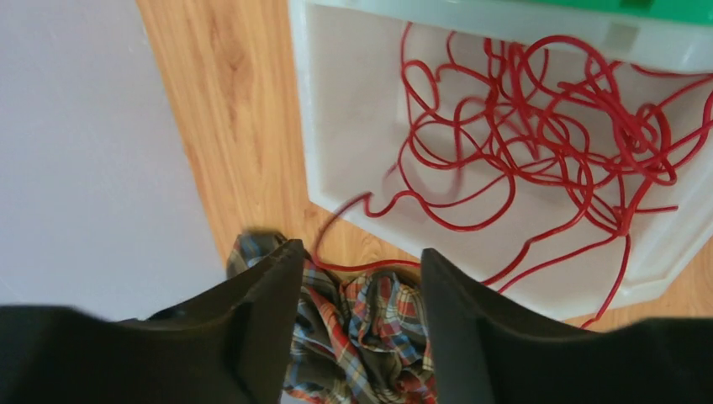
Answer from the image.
Hey, if I nudge the gripper 0.06 m forward, are the fingertips going to end up past the plaid shirt near <360, 349>? Answer yes or no.
Answer:
yes
To drag the white bin near <347, 38> across to the plaid shirt near <360, 349>, does it go up or down in the image?
Answer:
down
How does the plaid shirt near <360, 349> compare with the white bin near <347, 38> in distance from the camera? Answer closer or farther.
Answer:
farther
